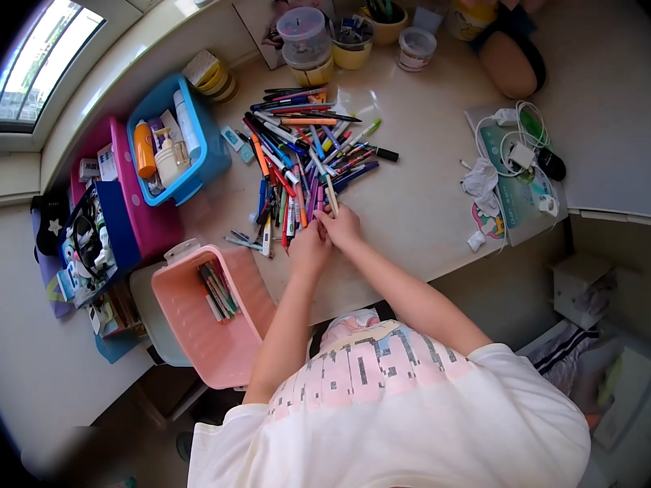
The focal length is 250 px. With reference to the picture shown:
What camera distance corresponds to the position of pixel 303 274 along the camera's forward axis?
45.0cm

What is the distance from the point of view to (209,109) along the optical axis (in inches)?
20.54

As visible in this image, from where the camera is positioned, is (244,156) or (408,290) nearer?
(408,290)

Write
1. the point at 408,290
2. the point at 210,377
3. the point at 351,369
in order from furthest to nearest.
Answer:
the point at 210,377
the point at 408,290
the point at 351,369

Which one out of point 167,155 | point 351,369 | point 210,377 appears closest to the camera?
point 351,369

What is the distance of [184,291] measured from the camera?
0.528 metres

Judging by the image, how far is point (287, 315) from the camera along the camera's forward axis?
0.415 metres

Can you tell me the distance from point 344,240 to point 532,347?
5.055ft

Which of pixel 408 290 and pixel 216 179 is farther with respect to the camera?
pixel 216 179

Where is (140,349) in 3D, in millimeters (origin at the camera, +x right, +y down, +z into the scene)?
(-715, 394, 696)

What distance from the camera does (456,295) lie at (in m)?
1.401

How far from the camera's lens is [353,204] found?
55.0cm

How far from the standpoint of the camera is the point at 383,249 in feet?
1.823

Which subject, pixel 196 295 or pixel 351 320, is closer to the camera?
pixel 351 320

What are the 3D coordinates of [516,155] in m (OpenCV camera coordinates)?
(0.460, -0.219, 0.449)

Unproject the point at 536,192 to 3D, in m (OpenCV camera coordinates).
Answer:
(0.549, -0.139, 0.473)

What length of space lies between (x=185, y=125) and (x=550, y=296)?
1.985 m

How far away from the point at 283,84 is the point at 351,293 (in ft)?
1.779

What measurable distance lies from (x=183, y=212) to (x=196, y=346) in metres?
0.343

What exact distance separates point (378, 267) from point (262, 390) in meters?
0.273

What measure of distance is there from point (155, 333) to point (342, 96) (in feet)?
4.779

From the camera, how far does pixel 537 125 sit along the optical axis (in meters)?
0.429

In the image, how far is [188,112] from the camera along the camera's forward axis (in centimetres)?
41.3
